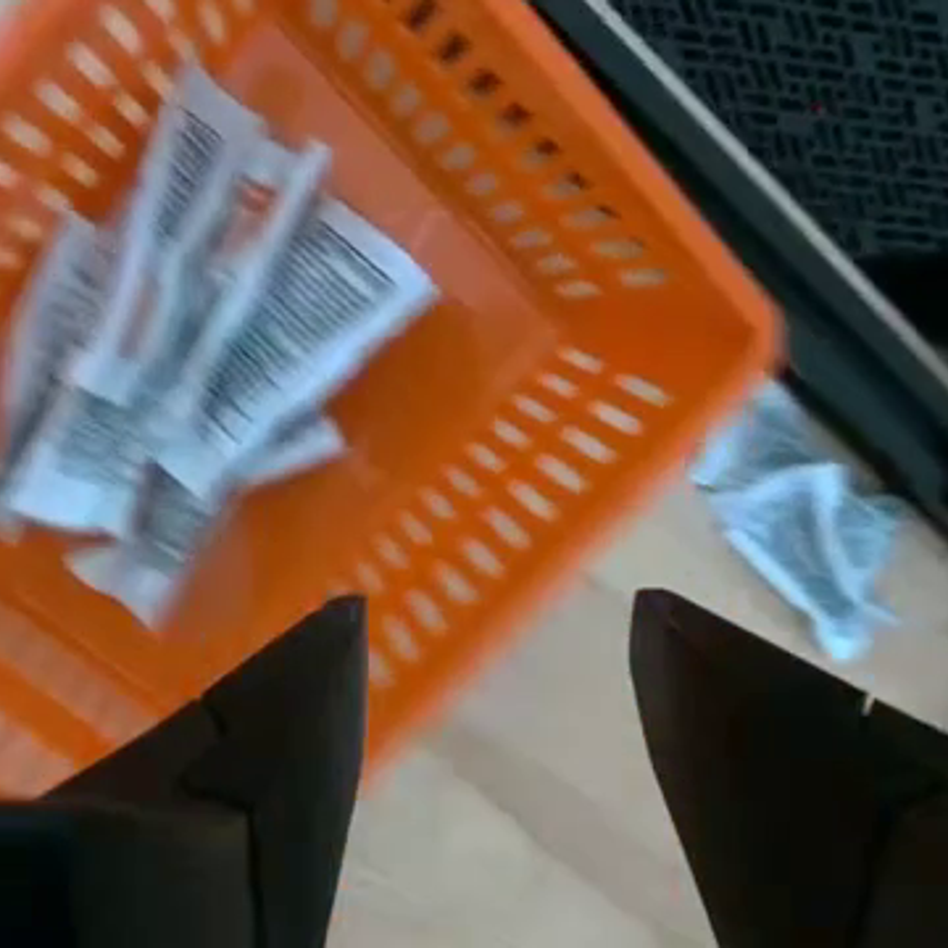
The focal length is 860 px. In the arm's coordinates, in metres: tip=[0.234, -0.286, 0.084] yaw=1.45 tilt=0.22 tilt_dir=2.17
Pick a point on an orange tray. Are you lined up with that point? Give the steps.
Orange tray: at (583, 451)
Spot straight below the gripper: (404, 492)
Offset right in the picture: about 0.028 m
Offset up in the picture: about 0.013 m
Picture right, in the arm's axes = (cos(yaw), sin(yaw)) = (cos(1.45), sin(1.45)) = (0.121, 0.993)
Picture up, in the arm's axes = (-sin(yaw), cos(yaw)) = (-0.993, 0.121)
Move = offset right * picture right + offset up * picture up = 0.028 * (0.121, 0.993) + 0.013 * (-0.993, 0.121) = (-0.010, 0.029) m
Goal = tip + move = (0.234, -0.286) + (-0.010, 0.029) = (0.224, -0.257) m
Length of the move = sqrt((-0.010)^2 + 0.029^2) = 0.031 m
Lined up (within 0.02 m)? 0.031 >= 0.02, so no
